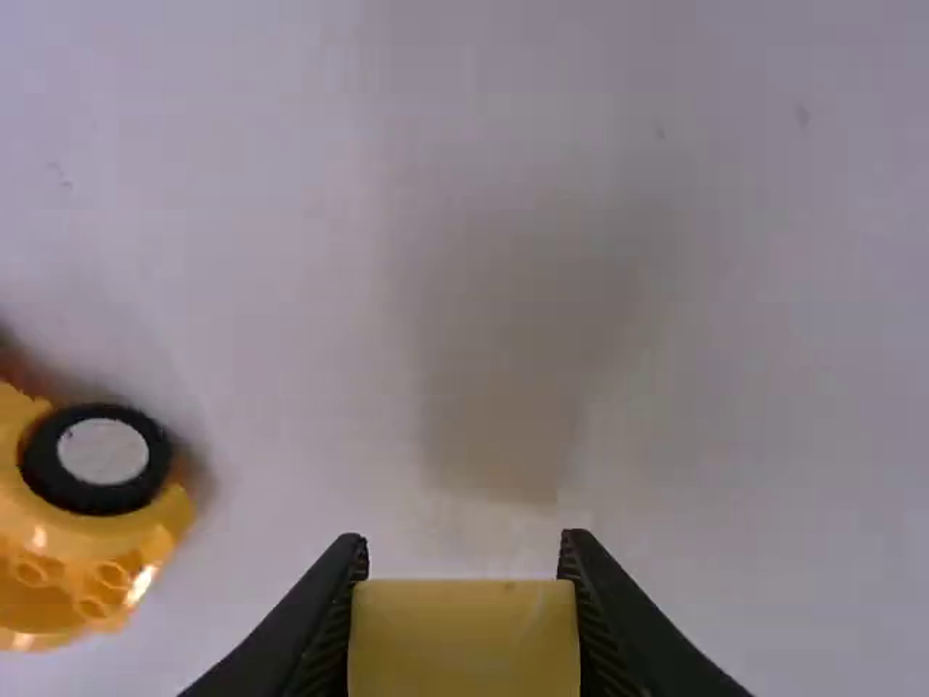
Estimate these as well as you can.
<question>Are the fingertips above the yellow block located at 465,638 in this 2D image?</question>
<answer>Yes</answer>
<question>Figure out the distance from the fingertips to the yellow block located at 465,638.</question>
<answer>Around 1.9 centimeters</answer>
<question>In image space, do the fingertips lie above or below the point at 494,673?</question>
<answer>Above</answer>
